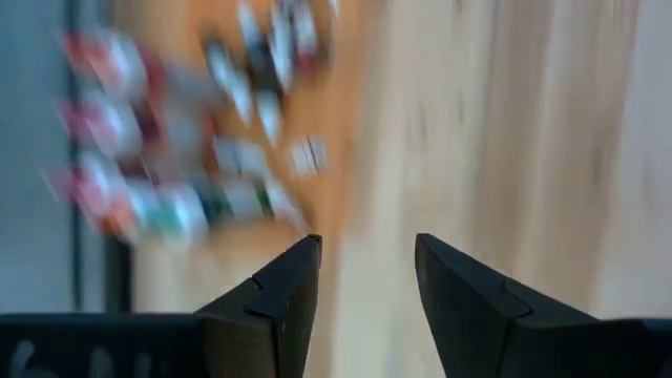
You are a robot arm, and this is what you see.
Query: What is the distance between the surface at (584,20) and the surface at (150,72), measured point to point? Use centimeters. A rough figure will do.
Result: Close to 28 centimeters.
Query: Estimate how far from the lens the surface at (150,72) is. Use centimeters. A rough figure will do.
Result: I'd say 23 centimeters.
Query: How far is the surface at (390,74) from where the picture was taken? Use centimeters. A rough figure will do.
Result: Its depth is about 25 centimeters.
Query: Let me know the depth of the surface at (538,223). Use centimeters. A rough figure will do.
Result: Roughly 22 centimeters.
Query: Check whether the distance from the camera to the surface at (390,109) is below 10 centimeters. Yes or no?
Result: No.
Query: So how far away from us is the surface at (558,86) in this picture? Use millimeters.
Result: The camera is 214 millimeters from the surface at (558,86).
